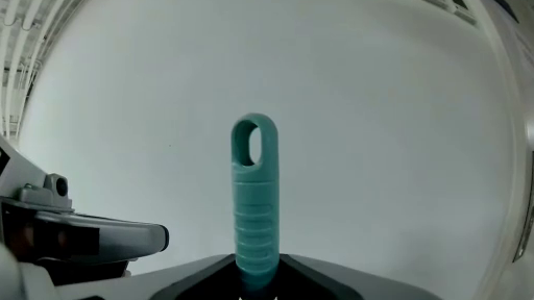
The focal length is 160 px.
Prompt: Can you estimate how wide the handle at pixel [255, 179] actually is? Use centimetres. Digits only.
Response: 2.2

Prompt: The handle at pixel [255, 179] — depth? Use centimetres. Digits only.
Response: 7.3

